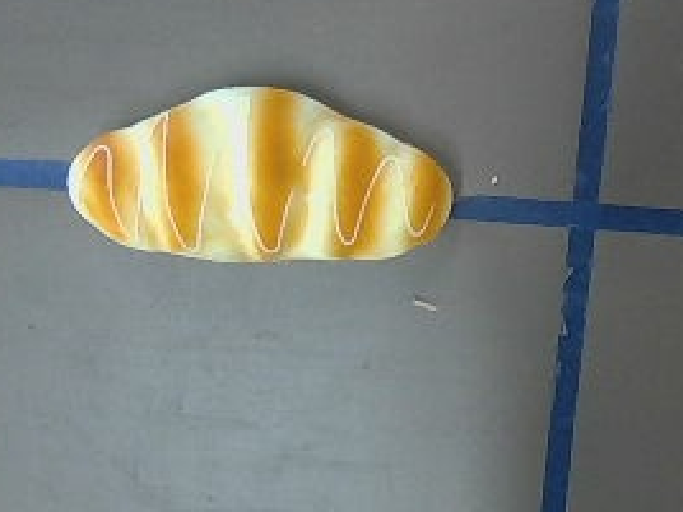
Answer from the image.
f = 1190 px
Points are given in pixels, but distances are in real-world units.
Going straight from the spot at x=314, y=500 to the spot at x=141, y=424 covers 7.4cm.
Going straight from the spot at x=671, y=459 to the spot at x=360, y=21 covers 20.4cm.
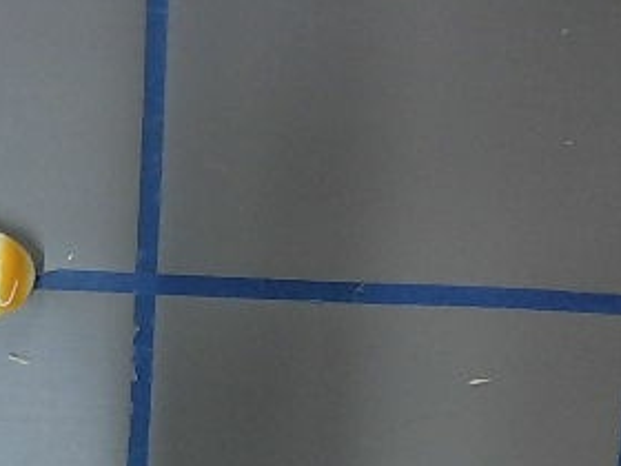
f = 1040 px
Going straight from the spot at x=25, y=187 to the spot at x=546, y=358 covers 25.6cm.
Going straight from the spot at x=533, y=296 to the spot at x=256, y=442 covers 14.7cm.
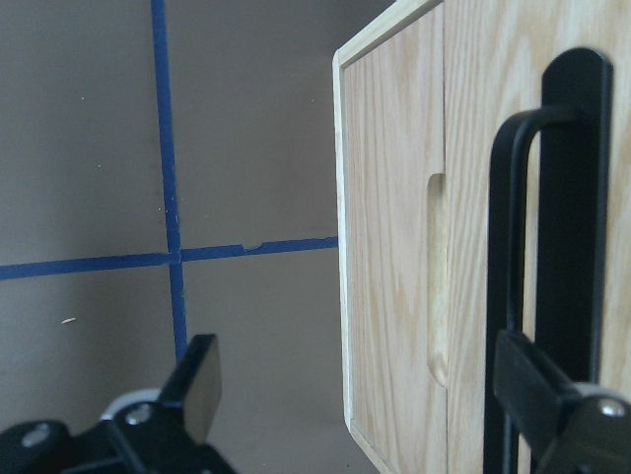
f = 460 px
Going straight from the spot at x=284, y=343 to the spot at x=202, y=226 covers 12.1cm.
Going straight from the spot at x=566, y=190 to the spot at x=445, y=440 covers 16.8cm.
